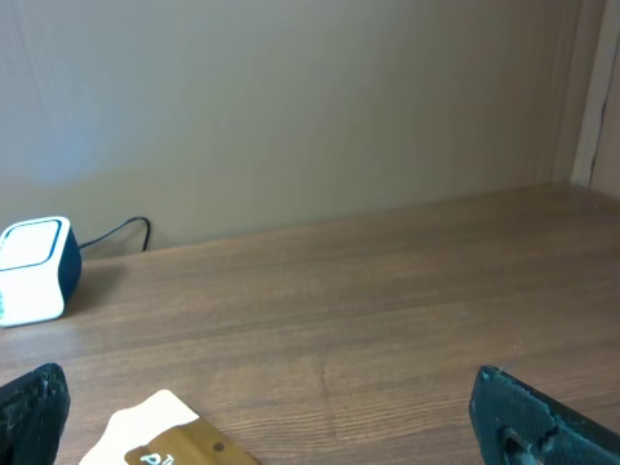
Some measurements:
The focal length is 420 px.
Of the spot at (558, 432) and the spot at (408, 270), is the latter farther from the camera? (Y/N) Y.
does the camera sit more than 300 mm from the spot at (461, 62)
(Y/N) Y.
Which one is more in the foreground, the spot at (110, 109) or the spot at (389, 304)? Reply in plain English. The spot at (389, 304) is nearer the lens.
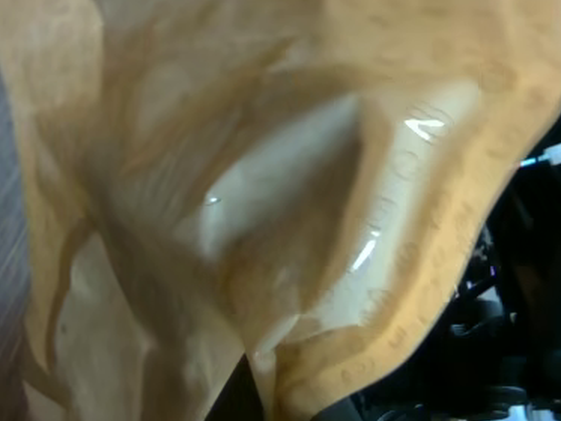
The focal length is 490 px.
does the camera sit more than 70 mm from the spot at (9, 290)
(Y/N) Y.
Which one is more in the foreground, the spot at (330, 418) or the spot at (5, 418)? Reply in plain English. The spot at (330, 418) is nearer the lens.
